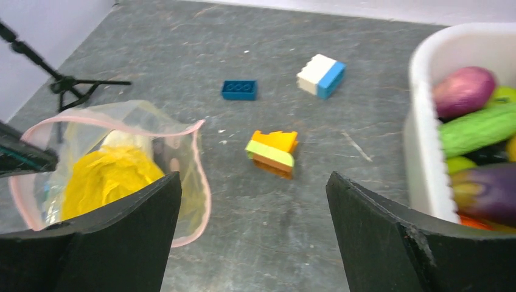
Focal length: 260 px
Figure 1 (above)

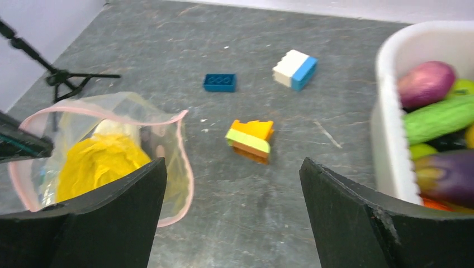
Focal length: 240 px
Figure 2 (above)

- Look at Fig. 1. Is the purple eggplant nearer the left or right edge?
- right
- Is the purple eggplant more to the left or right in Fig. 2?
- right
